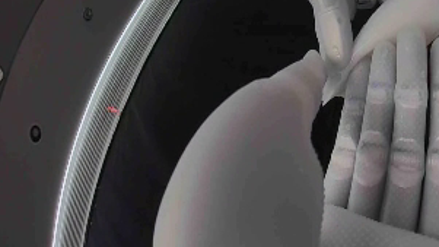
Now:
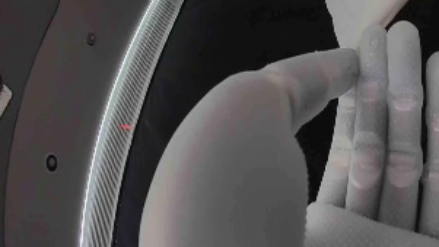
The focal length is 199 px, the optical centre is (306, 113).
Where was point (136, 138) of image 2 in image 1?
[121, 122]
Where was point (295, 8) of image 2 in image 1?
[294, 25]
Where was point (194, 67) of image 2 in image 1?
[187, 64]
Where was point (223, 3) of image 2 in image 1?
[224, 4]
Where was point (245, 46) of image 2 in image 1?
[240, 53]
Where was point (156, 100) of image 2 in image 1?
[146, 87]
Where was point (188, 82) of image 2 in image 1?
[180, 77]
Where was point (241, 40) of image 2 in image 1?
[237, 46]
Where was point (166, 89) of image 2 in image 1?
[157, 79]
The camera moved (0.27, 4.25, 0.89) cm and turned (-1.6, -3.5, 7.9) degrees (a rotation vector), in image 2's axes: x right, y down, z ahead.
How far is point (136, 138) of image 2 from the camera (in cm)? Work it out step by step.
In image 1: (121, 122)
Lens distortion: too large to triangulate
Depth ≈ 97.3 cm
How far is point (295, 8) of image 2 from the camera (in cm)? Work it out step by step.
In image 1: (294, 25)
Lens distortion: too large to triangulate
Depth ≈ 81.7 cm
